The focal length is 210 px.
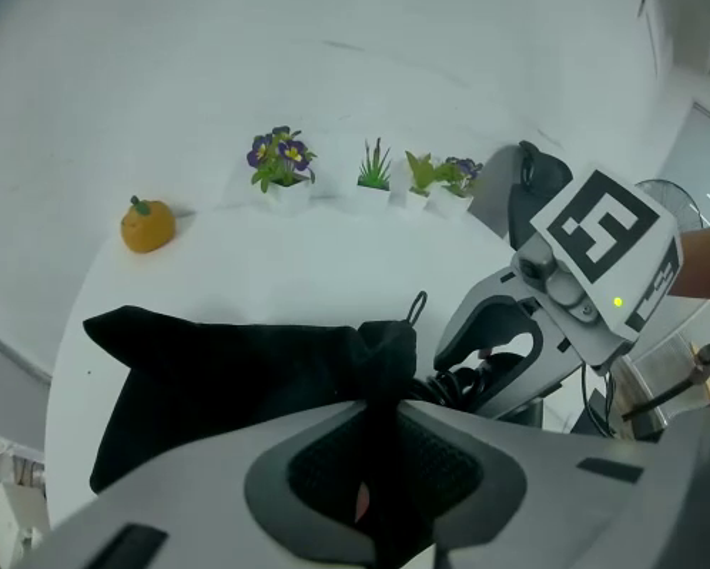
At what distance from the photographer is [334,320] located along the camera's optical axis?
0.264 m

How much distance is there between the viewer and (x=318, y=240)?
0.372 meters

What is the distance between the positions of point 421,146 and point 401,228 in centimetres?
23.2

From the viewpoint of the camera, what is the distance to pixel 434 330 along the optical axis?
27.2 cm

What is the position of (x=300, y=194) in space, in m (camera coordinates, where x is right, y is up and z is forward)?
(-0.104, 0.168, 0.390)

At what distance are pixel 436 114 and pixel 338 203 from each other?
0.314 m

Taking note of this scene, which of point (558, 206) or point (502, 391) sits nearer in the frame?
point (558, 206)

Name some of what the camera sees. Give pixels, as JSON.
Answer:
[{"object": "cloth bag", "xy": [224, 380]}]

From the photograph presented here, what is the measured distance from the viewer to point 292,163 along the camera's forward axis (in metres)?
0.329

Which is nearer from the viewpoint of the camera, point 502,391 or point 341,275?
point 502,391

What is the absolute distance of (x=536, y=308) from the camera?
0.124 meters

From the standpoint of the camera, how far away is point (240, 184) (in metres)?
0.395

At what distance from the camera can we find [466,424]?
0.066 meters

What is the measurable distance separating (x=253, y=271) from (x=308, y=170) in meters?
0.203

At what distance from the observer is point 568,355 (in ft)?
0.309

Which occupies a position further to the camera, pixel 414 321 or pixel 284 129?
pixel 284 129

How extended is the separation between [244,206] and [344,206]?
0.699 feet

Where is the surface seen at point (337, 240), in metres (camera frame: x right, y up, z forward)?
(-0.032, 0.078, 0.379)
